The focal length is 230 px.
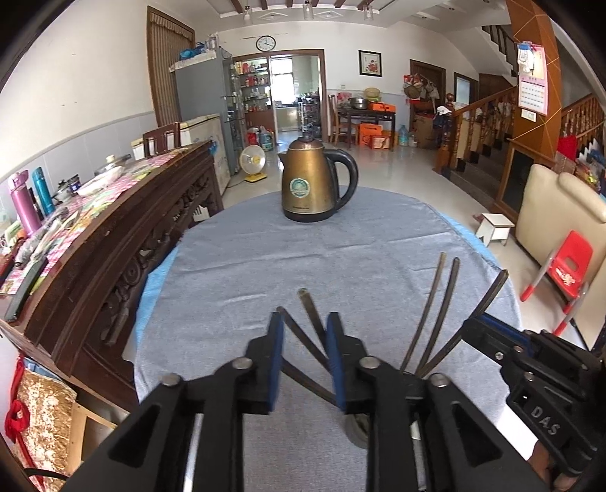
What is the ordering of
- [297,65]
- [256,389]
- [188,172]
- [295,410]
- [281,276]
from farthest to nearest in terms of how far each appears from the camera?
[297,65]
[188,172]
[281,276]
[295,410]
[256,389]

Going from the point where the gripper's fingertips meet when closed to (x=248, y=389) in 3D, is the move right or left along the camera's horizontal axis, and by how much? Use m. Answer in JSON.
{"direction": "left", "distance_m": 0.018}

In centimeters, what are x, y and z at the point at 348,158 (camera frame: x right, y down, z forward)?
(11.6, -25.6, 54.0)

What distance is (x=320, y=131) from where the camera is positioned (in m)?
4.294

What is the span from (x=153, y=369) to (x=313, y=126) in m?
5.007

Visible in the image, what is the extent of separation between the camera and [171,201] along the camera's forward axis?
0.582 metres

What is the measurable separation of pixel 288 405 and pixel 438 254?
457mm

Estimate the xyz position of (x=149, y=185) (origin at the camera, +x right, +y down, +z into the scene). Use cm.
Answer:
(-37.3, -18.3, 45.9)

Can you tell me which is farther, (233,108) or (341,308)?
(233,108)

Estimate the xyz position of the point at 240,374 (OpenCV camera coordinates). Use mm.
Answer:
(-21, 39, 72)

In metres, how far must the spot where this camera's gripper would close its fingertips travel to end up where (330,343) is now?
0.032

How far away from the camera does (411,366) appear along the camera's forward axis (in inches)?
11.51

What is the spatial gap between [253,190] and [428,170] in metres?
2.487

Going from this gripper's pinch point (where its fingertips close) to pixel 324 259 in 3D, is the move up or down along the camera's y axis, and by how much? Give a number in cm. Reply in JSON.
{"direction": "up", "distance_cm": 3.8}

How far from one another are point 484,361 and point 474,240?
1.253 ft

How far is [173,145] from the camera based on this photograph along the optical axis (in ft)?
3.715

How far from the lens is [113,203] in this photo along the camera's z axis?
0.372 m

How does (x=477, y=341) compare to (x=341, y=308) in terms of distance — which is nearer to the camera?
(x=477, y=341)

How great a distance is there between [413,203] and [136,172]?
92.1 cm

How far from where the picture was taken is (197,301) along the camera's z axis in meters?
0.416

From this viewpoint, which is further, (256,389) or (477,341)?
(477,341)

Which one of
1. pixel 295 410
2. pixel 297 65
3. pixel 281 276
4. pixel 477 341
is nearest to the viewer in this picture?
pixel 477 341

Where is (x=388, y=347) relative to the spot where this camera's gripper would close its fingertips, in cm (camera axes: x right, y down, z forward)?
(13.3, 10.0, 19.3)

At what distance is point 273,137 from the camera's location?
395.9cm

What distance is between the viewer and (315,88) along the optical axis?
12.217ft

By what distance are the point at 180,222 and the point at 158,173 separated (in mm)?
190

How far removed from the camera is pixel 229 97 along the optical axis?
2409 millimetres
